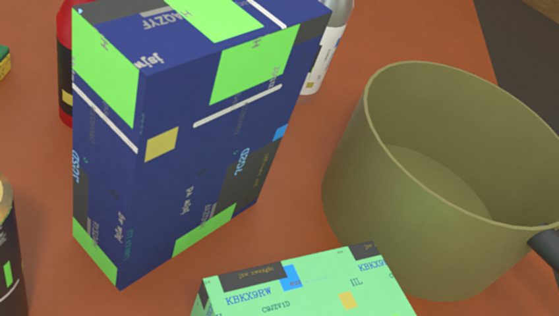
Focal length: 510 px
The camera's distance to the pot located at [456, 162] is greater than its distance to the box located at [178, 118] by twenty-nine centimetres.
The z-distance from the camera to the spot at [349, 20] is seventy-six centimetres.
The distance of the pot located at [456, 162] from the box located at [178, 118] is about thirty-eight centimetres.
In this image, the depth of the spot at [511, 247] is roughly thirty-nine centimetres.
Between the spot at [248, 305] and the spot at [339, 183], the one more in the foreground is the spot at [248, 305].
From the spot at [349, 20] to the spot at [339, 183] it is thirty-eight centimetres.
The direct distance between the spot at [81, 196] and the spot at [276, 68] works out to sixteen centimetres.
